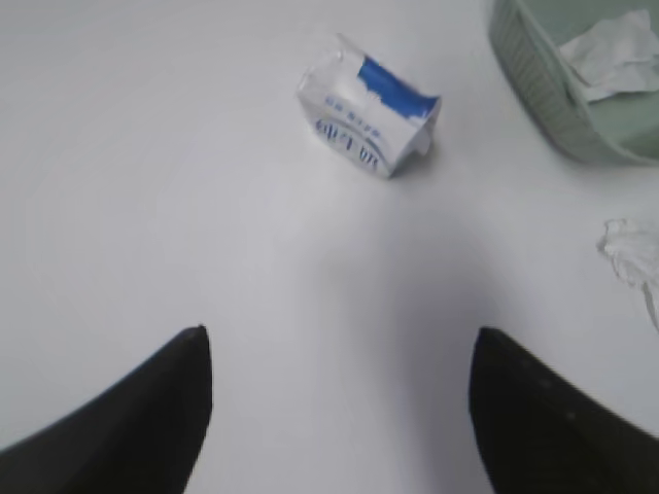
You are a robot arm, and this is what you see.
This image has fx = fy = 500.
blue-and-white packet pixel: <368, 106>
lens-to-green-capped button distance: not found
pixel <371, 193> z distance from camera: 34.9 centimetres
